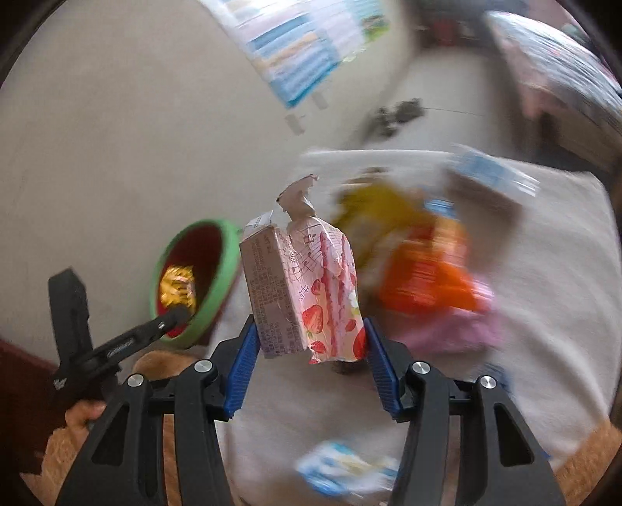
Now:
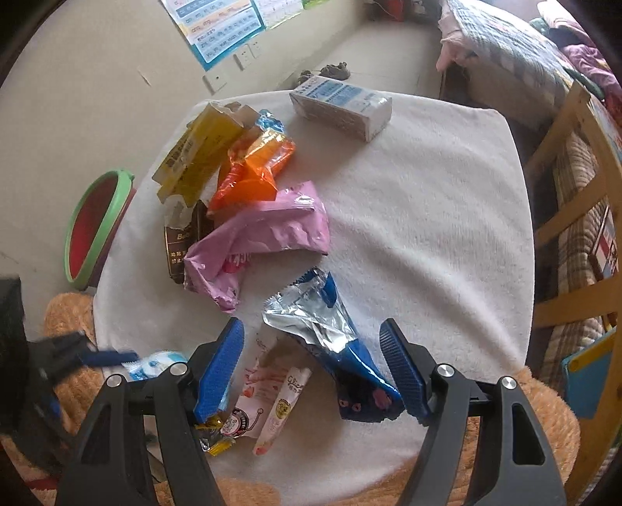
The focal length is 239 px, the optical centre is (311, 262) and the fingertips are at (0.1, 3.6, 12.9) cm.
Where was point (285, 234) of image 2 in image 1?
[471, 334]
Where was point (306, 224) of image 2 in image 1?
[490, 325]
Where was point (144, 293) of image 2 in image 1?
[283, 373]
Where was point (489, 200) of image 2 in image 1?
[600, 281]
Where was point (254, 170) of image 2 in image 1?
[457, 278]
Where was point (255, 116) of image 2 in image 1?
[424, 199]
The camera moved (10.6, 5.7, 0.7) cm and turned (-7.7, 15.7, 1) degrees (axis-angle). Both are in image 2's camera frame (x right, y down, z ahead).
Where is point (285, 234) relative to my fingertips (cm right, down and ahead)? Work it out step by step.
In image 1: (471, 334)
Lens distortion: too large to triangulate
Depth by eye ≈ 18.8 cm
Right of the camera = (x - centre x) * depth / focal length = (285 - 311) * 18.8 / 239 = -2.0 cm
Down from the camera = (y - centre y) * depth / focal length = (234 - 262) * 18.8 / 239 = -2.2 cm
Offset = (right, down, depth) - fingertips = (-2.0, -2.2, 18.8) - (0.1, 3.6, 12.9) = (-2.1, -5.8, 5.9) cm
Between the fingers? no
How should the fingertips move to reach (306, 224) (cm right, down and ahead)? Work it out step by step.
In image 1: (490, 325)
Lens distortion: too large to triangulate
Depth by eye ≈ 18.9 cm
Right of the camera = (x - centre x) * depth / focal length = (306 - 311) * 18.9 / 239 = -0.4 cm
Down from the camera = (y - centre y) * depth / focal length = (224 - 262) * 18.9 / 239 = -3.0 cm
Offset = (right, down, depth) - fingertips = (-0.4, -3.0, 18.9) - (0.1, 3.6, 12.9) = (-0.5, -6.6, 6.0) cm
Between the fingers? no
